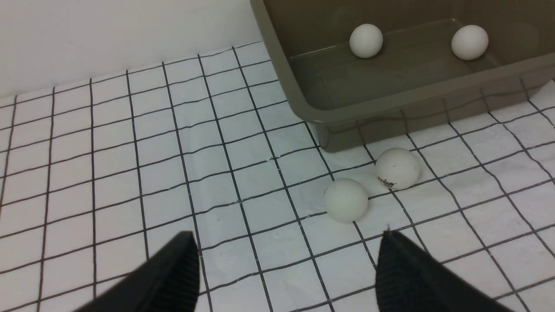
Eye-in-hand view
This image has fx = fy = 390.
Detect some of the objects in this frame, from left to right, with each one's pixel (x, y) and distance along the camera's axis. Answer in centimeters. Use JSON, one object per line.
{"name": "white ball", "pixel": [345, 200], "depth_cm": 34.7}
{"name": "white ball", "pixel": [366, 40], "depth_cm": 47.5}
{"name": "white ball", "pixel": [397, 168], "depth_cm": 35.8}
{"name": "dark brown tray", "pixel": [416, 82], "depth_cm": 46.8}
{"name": "white ball", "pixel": [469, 42], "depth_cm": 45.7}

